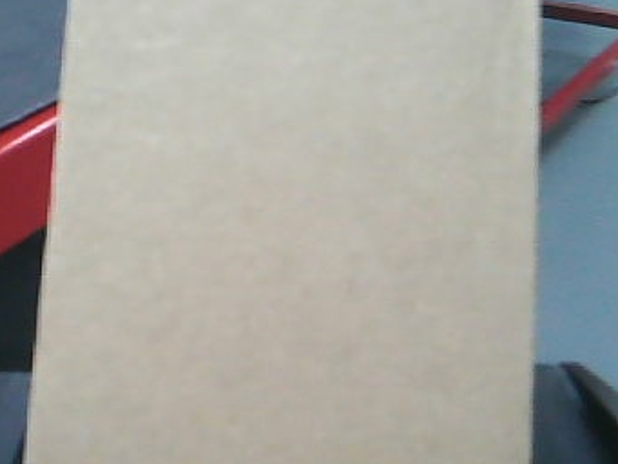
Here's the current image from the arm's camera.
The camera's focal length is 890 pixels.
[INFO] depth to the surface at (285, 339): 0.086 m
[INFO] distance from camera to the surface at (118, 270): 0.086 m
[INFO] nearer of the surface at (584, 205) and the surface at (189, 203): the surface at (189, 203)
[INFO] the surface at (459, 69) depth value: 0.088 m
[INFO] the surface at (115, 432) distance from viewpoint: 0.085 m
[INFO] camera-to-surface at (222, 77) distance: 0.087 m
